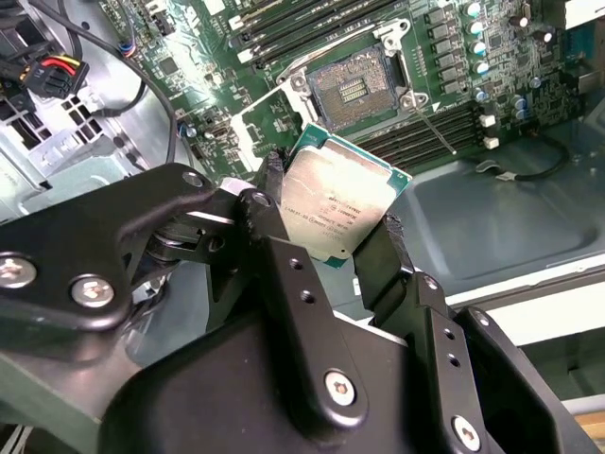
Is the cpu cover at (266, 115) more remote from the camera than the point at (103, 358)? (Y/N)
Y.
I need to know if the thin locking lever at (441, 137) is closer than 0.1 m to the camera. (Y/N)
N.
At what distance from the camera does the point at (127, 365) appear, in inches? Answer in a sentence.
The camera sees the point at (127, 365) at a depth of 2.5 in.
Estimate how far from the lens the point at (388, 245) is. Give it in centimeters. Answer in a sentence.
From where the picture was taken, the point at (388, 245) is about 13.8 cm away.
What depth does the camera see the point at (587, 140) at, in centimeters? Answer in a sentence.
Looking through the camera, the point at (587, 140) is about 25.1 cm away.
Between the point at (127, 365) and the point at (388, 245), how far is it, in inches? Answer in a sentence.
The distance from the point at (388, 245) to the point at (127, 365) is 3.9 in.
